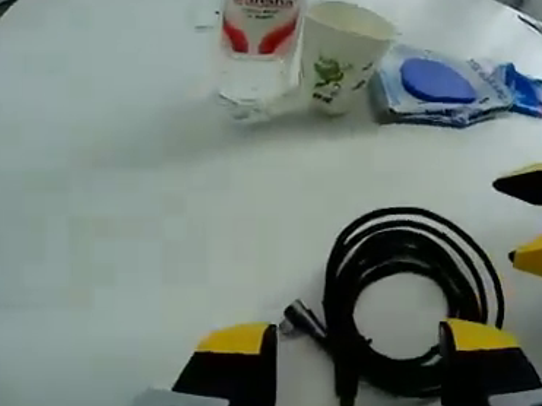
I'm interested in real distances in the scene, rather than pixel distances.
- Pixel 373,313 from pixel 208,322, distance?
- 9.1 cm
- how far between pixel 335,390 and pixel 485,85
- 38.0 cm
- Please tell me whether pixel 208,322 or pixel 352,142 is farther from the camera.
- pixel 352,142
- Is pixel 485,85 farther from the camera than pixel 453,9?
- nope
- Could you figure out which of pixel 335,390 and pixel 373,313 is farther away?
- pixel 373,313
